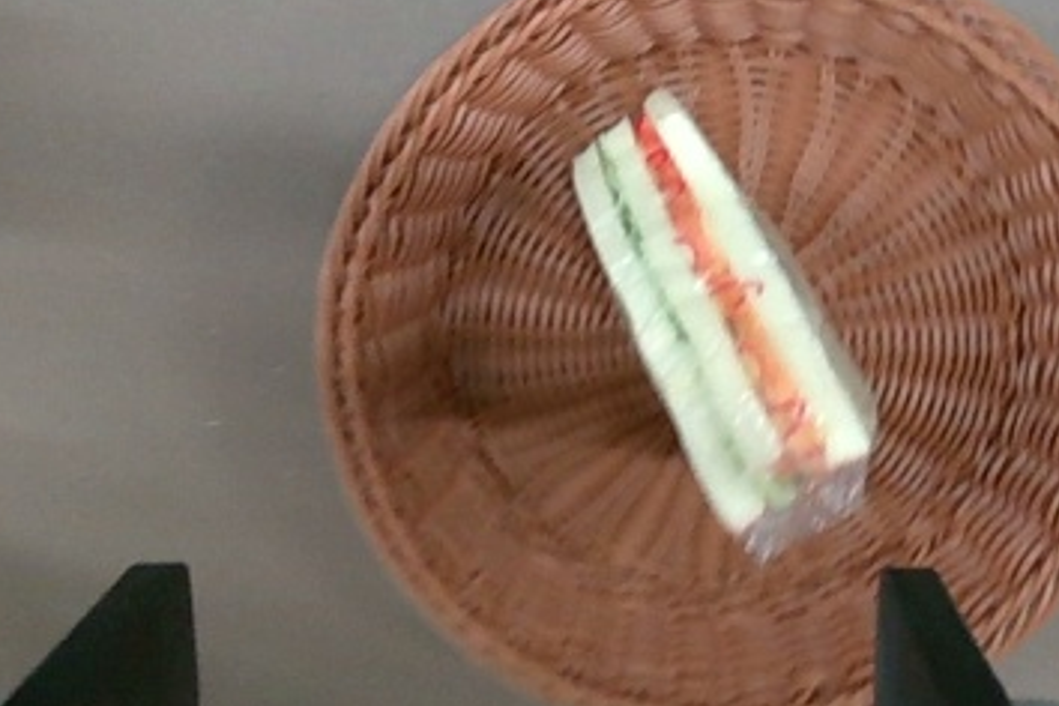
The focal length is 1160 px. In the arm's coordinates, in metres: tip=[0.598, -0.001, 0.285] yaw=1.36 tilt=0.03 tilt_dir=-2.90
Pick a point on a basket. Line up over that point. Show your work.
Basket: at (477, 468)
Spot straight below the gripper: (598, 275)
Error right in the picture ≈ -0.049 m
Error up in the picture ≈ -0.085 m
Picture right, in the arm's axes = (cos(yaw), sin(yaw)) = (cos(1.36), sin(1.36)) = (0.209, 0.978)
Picture up, in the arm's axes = (-sin(yaw), cos(yaw)) = (-0.978, 0.209)
Move = error right × picture right + error up × picture up = -0.049 × (0.209, 0.978) + (-0.085) × (-0.978, 0.209) = (0.073, -0.066) m
Goal = tip + move = (0.598, -0.001) + (0.073, -0.066) = (0.671, -0.067) m
Distance to move = √(0.073² + (-0.066)²) = 0.098 m
Lined up before the move (within 0.02 m)? 0.098 ≥ 0.02, so no
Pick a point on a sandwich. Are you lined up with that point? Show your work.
Sandwich: at (716, 321)
Spot straight below the gripper: (598, 275)
Error right in the picture ≈ 0.038 m
Error up in the picture ≈ -0.008 m
Picture right, in the arm's axes = (cos(yaw), sin(yaw)) = (cos(1.36), sin(1.36)) = (0.209, 0.978)
Picture up, in the arm's axes = (-sin(yaw), cos(yaw)) = (-0.978, 0.209)
Move = error right × picture right + error up × picture up = 0.038 × (0.209, 0.978) + (-0.008) × (-0.978, 0.209) = (0.016, 0.035) m
Goal = tip + move = (0.598, -0.001) + (0.016, 0.035) = (0.614, 0.034) m
Distance to move = √(0.016² + 0.035²) = 0.038 m
Lined up (within 0.02 m)? 0.038 ≥ 0.02, so no
